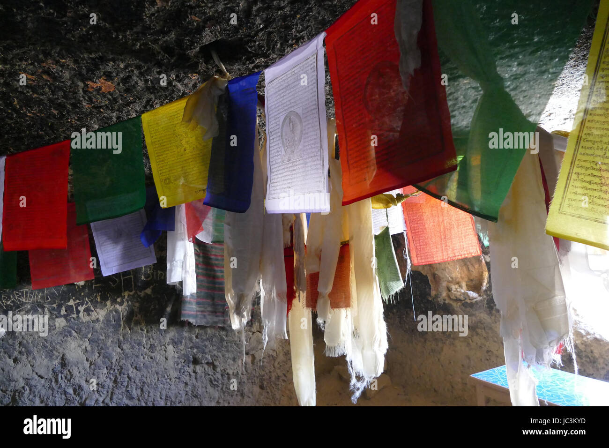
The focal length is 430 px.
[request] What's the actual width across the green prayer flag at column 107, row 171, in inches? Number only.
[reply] 7.4
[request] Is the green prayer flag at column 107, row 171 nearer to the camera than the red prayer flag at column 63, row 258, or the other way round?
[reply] green prayer flag
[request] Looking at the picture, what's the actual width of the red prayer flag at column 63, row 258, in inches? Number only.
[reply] 7.7
